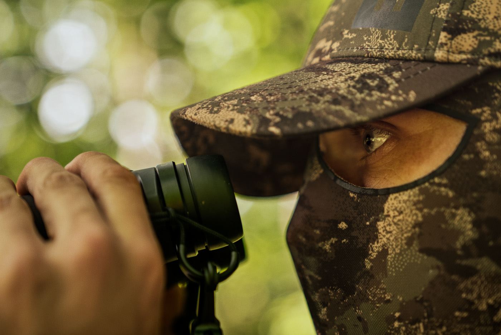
Now find how far the cap brim at <309, 110> is from the eye opening in face mask at <395, 149>. Report lengths in millimeters. Digits only.
60
depth of the eye opening in face mask at <395, 149>
Report lengths in millimeters. Digits only.
260
Find the distance between the binoculars and the camera. Report lengths in millimeters. Digits only.
242
